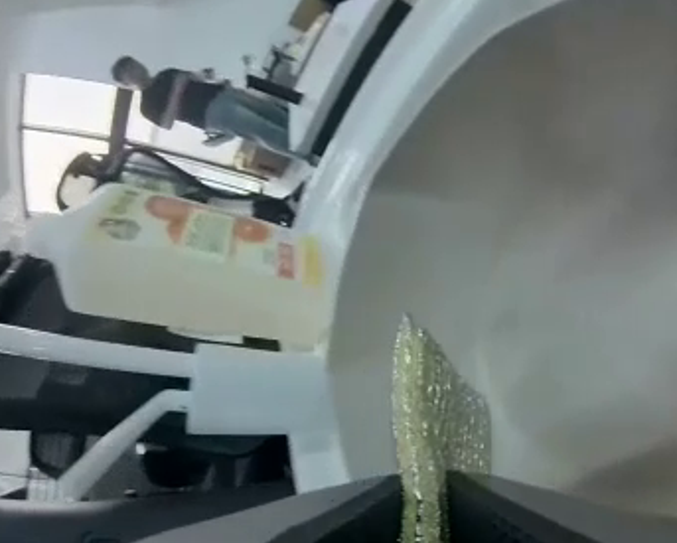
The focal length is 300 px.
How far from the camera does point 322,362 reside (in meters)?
0.205

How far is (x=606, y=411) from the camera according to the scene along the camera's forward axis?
9.8 centimetres

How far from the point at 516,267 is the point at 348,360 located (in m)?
0.123

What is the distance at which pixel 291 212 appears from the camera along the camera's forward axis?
4.084ft

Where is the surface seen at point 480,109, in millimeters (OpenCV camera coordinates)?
(78, -101, 159)

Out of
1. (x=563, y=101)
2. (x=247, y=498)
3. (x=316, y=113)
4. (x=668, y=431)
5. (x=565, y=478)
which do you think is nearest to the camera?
(x=668, y=431)

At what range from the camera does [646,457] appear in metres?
0.071

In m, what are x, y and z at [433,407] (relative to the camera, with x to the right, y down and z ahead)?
(0.033, 0.049, 0.096)

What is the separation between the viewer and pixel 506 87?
14.6 centimetres

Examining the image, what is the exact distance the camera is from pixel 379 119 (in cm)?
28.2

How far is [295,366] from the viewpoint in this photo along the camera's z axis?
0.647 feet

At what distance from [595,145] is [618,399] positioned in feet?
0.477

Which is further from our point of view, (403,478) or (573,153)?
(573,153)

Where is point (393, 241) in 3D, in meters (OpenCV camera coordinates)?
(0.035, -0.020, 0.195)

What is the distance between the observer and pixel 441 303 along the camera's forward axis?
188mm

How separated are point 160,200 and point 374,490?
26.2cm

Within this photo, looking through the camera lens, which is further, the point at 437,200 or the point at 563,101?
the point at 437,200

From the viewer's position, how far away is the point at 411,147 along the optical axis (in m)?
0.183

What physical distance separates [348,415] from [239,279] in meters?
0.129

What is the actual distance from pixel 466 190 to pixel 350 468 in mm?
186

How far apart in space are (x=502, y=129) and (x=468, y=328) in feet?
0.423

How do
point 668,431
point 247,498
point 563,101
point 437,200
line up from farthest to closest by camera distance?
1. point 247,498
2. point 437,200
3. point 563,101
4. point 668,431

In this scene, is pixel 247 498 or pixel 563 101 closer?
pixel 563 101
